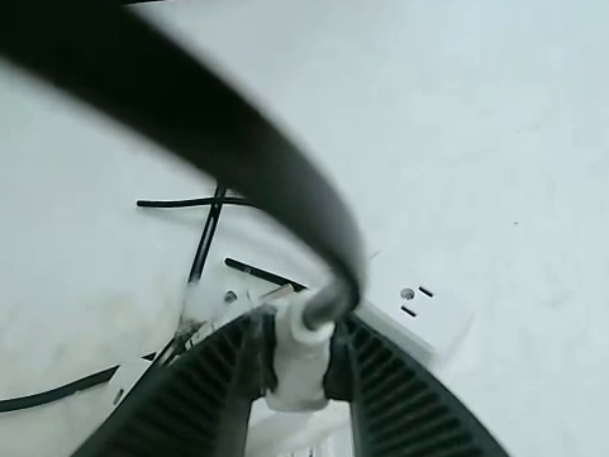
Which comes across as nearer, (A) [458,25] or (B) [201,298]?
(B) [201,298]

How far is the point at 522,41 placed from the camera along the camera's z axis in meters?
0.335

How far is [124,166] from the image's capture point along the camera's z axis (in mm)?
329

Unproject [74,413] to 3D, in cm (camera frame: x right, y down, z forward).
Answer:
(-9.7, 7.8, 24.4)

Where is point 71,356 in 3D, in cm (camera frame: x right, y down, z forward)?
(-10.5, 5.8, 26.2)

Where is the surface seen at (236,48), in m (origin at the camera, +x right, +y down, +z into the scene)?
(-0.044, -0.116, 0.377)

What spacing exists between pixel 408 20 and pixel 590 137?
0.460 feet

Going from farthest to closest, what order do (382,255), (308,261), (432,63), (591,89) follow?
(432,63) > (591,89) > (308,261) > (382,255)

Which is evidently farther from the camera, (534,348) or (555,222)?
(555,222)

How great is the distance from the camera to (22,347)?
268 millimetres

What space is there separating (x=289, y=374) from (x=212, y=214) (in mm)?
180

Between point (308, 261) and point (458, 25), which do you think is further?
point (458, 25)

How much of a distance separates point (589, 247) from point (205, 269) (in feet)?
0.580

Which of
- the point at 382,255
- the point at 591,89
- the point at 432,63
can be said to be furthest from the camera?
the point at 432,63

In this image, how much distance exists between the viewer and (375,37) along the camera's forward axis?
361 mm

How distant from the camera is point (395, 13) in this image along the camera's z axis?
1.216 feet

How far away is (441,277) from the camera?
25.2 cm

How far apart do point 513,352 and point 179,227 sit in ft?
0.564

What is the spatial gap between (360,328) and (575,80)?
252mm

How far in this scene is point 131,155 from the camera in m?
0.334

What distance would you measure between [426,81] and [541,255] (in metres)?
0.129

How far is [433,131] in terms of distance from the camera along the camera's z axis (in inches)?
12.03

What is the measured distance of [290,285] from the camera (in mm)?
260
